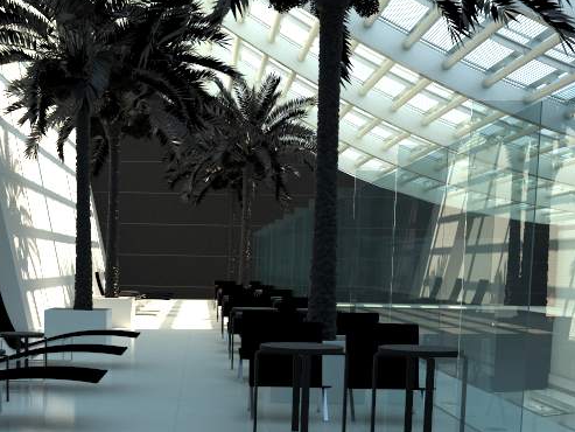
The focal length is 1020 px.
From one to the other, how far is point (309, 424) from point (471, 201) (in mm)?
2555

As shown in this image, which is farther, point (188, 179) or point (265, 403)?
point (188, 179)

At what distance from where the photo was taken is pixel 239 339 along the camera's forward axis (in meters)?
19.5

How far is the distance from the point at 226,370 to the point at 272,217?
28.1 metres

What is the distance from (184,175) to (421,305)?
2853cm

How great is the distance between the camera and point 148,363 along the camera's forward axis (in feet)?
46.6

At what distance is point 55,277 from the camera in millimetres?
25600

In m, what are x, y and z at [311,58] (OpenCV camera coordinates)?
(0.61, -4.18, 29.16)

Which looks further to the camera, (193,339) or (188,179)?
(188,179)

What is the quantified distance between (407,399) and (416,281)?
218 cm

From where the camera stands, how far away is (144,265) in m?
41.1

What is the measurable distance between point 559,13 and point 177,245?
30.9 metres

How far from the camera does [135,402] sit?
400 inches

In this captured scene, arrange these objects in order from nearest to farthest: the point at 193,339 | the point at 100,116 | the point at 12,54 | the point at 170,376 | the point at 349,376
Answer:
the point at 349,376 → the point at 170,376 → the point at 12,54 → the point at 193,339 → the point at 100,116

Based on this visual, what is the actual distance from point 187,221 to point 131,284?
339cm

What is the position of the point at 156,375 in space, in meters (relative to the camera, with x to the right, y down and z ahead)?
(-1.65, 2.00, 12.72)

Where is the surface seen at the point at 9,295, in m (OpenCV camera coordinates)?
(-5.60, 1.57, 20.21)

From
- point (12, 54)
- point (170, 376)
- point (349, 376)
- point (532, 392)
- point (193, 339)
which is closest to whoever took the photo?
point (532, 392)

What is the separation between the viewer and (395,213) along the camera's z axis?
10694 mm

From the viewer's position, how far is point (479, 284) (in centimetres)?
785

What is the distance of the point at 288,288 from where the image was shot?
976 inches

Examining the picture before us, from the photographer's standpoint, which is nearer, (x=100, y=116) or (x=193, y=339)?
(x=193, y=339)

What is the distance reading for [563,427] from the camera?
22.8ft
